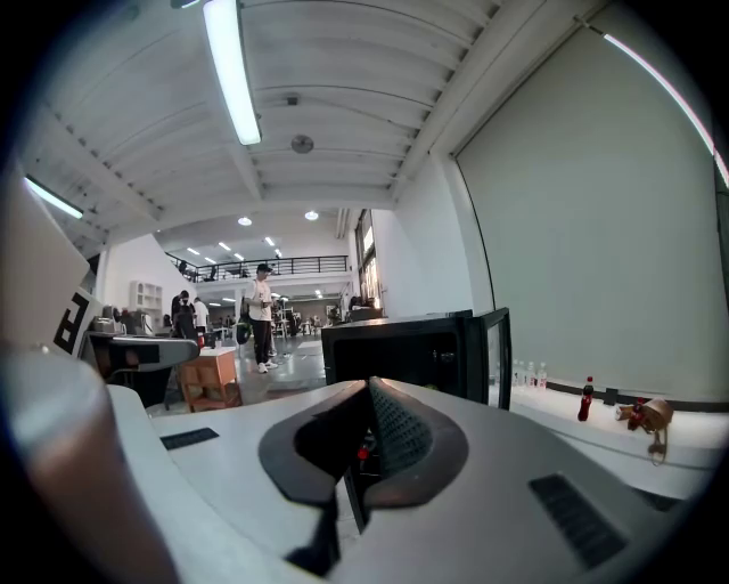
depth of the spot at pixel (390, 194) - 2.65 m
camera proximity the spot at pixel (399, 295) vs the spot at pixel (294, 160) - The spot at pixel (294, 160)
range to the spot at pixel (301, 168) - 1.97 m
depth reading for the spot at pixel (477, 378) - 0.33 m
